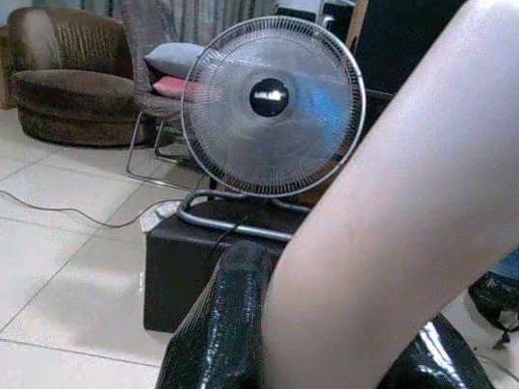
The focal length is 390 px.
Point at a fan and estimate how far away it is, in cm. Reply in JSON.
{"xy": [272, 106], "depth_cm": 86.7}
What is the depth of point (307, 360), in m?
0.060
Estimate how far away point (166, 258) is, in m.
0.889
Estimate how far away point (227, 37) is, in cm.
90.3
